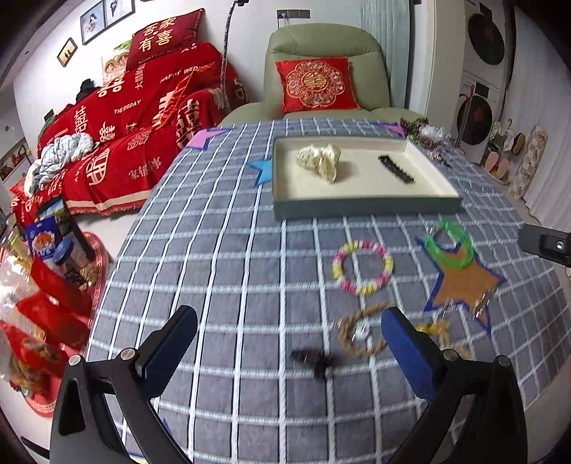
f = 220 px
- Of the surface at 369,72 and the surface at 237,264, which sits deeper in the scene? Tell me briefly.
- It would be the surface at 369,72.
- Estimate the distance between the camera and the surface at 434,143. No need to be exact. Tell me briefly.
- Depth: 44 cm.
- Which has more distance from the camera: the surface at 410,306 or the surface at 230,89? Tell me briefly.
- The more distant is the surface at 230,89.
